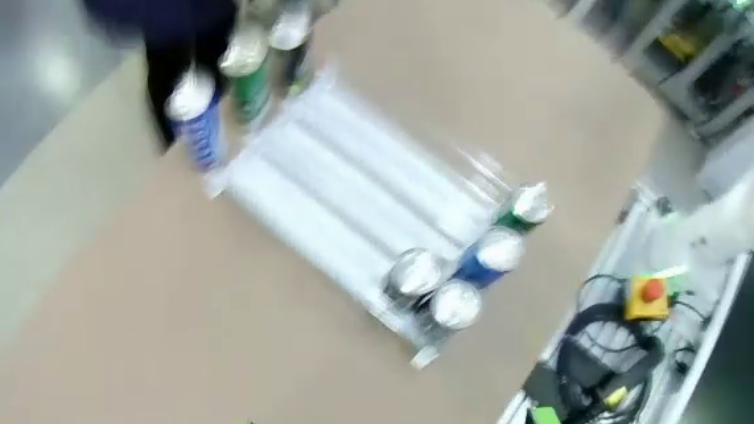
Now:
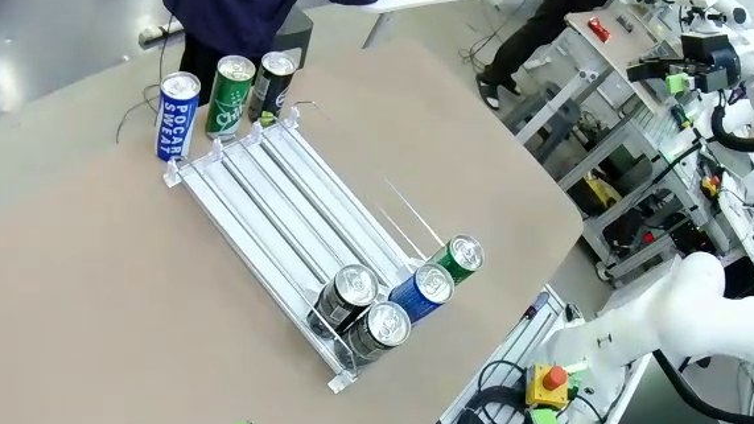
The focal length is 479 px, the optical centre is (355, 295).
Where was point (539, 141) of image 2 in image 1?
[602, 4]
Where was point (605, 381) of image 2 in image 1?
[705, 280]
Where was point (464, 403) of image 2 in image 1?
[562, 334]
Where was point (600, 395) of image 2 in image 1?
[701, 296]
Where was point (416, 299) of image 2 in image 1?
[481, 271]
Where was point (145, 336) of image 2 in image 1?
[229, 355]
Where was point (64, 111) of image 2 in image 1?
[110, 106]
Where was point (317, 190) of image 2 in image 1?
[365, 156]
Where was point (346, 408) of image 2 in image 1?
[436, 379]
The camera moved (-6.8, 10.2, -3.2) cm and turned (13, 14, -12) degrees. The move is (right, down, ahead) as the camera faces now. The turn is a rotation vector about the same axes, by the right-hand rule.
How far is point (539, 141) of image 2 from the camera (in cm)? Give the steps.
In image 1: (602, 4)
Lens distortion: too large to triangulate
Depth by eye ~ 239.3 cm
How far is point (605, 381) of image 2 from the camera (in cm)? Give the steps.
In image 1: (705, 280)
Lens distortion: too large to triangulate
Depth by eye ~ 87.6 cm
